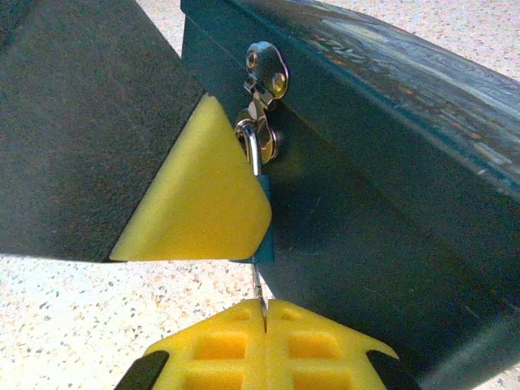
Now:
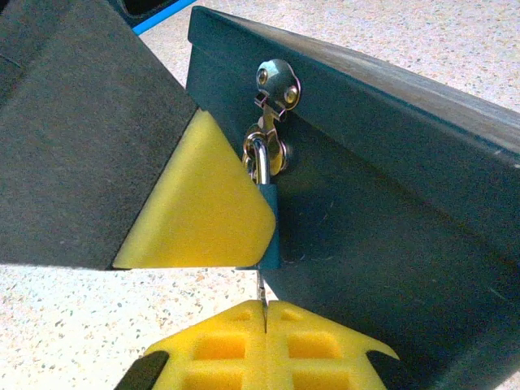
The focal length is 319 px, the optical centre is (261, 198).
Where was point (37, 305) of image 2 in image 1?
[18, 287]
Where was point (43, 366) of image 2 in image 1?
[28, 350]
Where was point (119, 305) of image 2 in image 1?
[111, 283]
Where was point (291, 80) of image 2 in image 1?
moved
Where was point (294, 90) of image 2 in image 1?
moved
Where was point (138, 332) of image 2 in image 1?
[133, 311]
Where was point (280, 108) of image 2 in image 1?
moved
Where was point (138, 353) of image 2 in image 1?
[134, 332]
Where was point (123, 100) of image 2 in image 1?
moved
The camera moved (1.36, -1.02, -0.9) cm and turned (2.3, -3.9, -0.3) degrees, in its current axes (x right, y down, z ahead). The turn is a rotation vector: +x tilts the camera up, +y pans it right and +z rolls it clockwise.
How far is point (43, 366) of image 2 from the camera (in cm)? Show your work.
Same point in image 1: (28, 350)
Lens distortion: small
With the camera's turn undone = (28, 350) rotated by (-2.3, 3.9, 0.3) degrees = (55, 357)
Shift in x = 55 − 43 = 12 px
Pixels from centre = 55 − 261 = -206 px
Depth = (focal length × move right − pixels from centre × move ahead) / shift = (319 × 1.36 − (-206) × (-0.9)) / 12 = (433.84 − 185.4) / 12 = 248.44 / 12 = 20.7 cm
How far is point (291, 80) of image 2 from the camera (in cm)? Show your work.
Same point in image 1: it moved, so can't triangulate
Depth by eye ≈ 8.5 cm
